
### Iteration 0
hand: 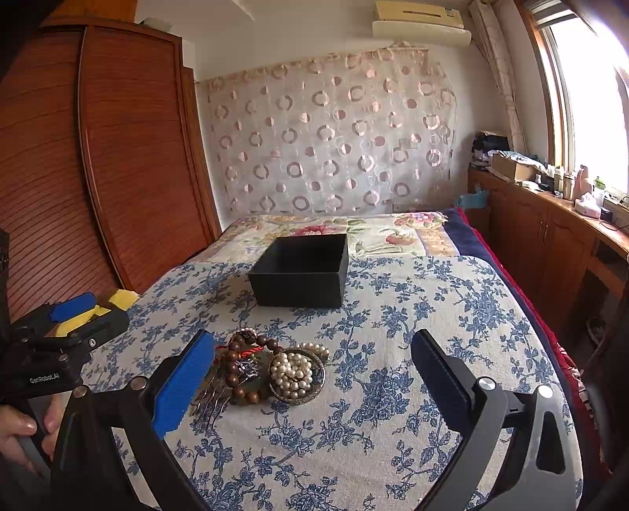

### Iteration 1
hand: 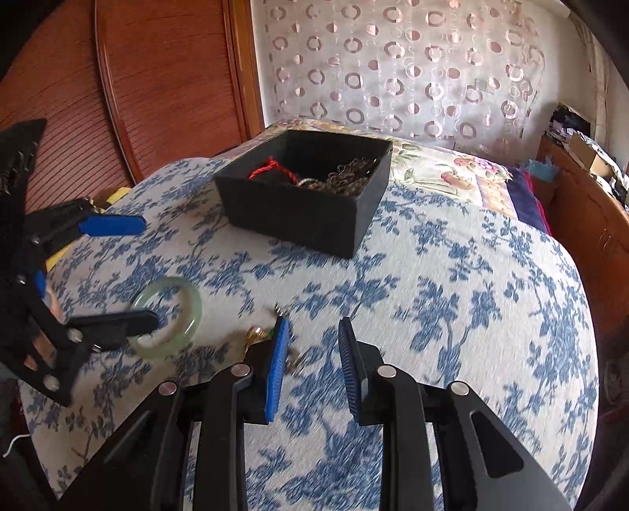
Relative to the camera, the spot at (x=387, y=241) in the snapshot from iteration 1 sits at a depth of 19.7 centimetres.
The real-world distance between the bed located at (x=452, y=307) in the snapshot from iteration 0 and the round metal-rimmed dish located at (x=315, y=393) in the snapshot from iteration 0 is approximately 21.2 centimetres.
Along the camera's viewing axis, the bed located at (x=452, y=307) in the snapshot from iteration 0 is 28.6 centimetres out.
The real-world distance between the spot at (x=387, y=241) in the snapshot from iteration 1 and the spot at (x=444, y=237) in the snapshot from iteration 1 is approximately 5.7 centimetres.
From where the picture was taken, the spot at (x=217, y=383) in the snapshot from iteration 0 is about 23.3 centimetres away.
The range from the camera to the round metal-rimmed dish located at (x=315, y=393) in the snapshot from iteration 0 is 21.1 centimetres.
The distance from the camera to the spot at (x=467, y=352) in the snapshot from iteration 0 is 21.7 centimetres.
